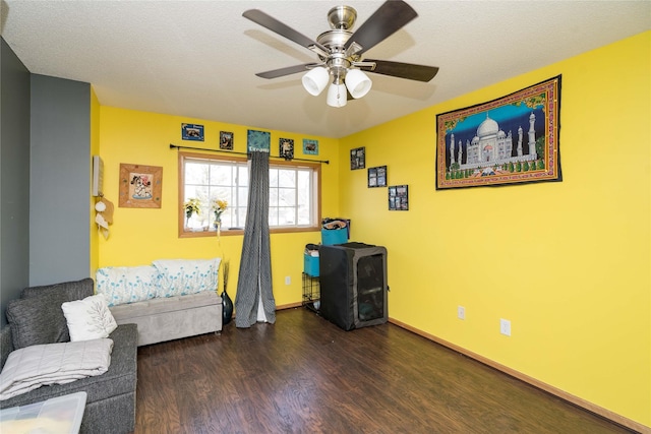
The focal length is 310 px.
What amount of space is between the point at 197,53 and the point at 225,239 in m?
2.29

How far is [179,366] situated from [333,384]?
136 cm

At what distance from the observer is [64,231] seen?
2.59 metres

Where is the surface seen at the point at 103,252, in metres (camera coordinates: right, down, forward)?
(-2.32, 0.37, 3.24)

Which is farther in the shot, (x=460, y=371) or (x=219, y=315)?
(x=219, y=315)

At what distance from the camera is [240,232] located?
13.1ft

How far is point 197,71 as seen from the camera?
2.45 metres

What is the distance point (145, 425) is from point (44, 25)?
254 cm

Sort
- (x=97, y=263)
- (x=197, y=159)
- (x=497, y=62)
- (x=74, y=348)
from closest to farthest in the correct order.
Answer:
(x=74, y=348), (x=497, y=62), (x=97, y=263), (x=197, y=159)

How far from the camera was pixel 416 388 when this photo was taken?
2.37 meters

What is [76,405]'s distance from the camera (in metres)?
1.54

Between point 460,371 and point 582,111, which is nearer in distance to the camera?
point 582,111

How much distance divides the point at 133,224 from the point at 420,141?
328cm

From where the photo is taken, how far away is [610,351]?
6.75ft

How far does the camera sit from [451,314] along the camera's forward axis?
3098 millimetres

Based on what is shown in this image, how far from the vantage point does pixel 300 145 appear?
174 inches

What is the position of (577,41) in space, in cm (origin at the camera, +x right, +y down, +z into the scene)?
(164, -115, 202)

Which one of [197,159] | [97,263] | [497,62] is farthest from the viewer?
[197,159]

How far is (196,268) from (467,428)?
290 centimetres

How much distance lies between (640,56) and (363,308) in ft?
10.1

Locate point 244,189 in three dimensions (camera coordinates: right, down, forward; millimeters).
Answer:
(-1075, -365, 4113)

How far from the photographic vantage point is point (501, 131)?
2643 millimetres
